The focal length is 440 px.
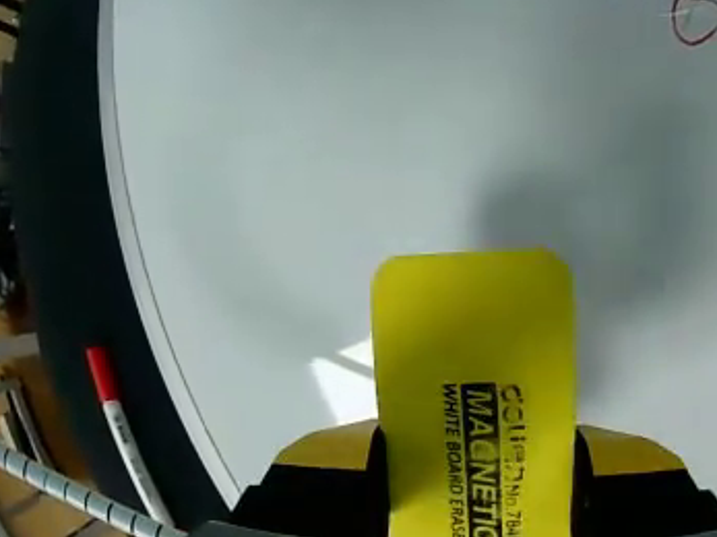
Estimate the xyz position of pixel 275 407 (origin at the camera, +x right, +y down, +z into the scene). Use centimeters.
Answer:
(-4.7, 7.3, 22.2)

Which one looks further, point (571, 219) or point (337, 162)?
point (337, 162)

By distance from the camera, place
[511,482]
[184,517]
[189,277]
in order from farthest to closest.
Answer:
1. [184,517]
2. [189,277]
3. [511,482]

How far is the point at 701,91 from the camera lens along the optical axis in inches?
5.69

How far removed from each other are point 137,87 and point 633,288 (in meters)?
0.309

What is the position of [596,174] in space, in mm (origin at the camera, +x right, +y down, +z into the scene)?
(102, -41, 165)

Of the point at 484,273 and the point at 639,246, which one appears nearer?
the point at 484,273

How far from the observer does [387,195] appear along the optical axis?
195 millimetres

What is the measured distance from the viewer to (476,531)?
8.6 centimetres

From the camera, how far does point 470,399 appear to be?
9.1 cm

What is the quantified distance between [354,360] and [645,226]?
14.8 cm

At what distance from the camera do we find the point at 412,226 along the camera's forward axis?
0.192 m

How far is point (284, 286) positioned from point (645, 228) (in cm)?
17.2

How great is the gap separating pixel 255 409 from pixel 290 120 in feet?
0.493

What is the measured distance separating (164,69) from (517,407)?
0.267 meters

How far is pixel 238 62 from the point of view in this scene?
0.218m

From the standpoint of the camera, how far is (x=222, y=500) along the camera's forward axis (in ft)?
0.812

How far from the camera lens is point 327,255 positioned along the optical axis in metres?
0.206

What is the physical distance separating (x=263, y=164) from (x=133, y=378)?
0.567ft

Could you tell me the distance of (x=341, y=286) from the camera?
20.4 cm

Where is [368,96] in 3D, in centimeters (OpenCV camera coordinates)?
(0.2, -8.1, 19.5)

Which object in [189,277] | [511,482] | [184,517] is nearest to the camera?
[511,482]

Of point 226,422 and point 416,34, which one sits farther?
point 226,422
